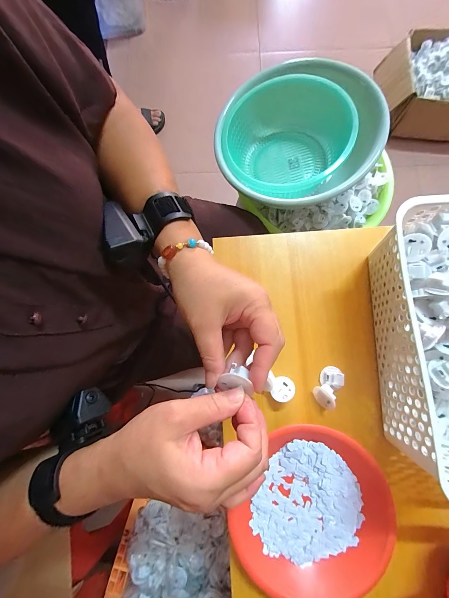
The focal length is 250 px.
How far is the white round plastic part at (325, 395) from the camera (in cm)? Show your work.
Endpoints: (325, 383), (325, 409)
True size ≈ 3.5 cm
Size in the image = 409 − 383 = 26 px
Distance = focal length × true size ÷ size in the image = 250 × 3.5 ÷ 26 = 33.7 cm
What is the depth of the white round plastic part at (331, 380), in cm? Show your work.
Endpoints: (319, 378), (344, 378)
True size ≈ 3.5 cm
Size in the image = 344 − 319 = 25 px
Distance = focal length × true size ÷ size in the image = 250 × 3.5 ÷ 25 = 35.0 cm
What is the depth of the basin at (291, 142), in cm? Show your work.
Endpoints: (214, 132), (389, 132)
True size ≈ 33.3 cm
Size in the image = 389 − 214 = 175 px
Distance = focal length × true size ÷ size in the image = 250 × 33.3 ÷ 175 = 47.6 cm
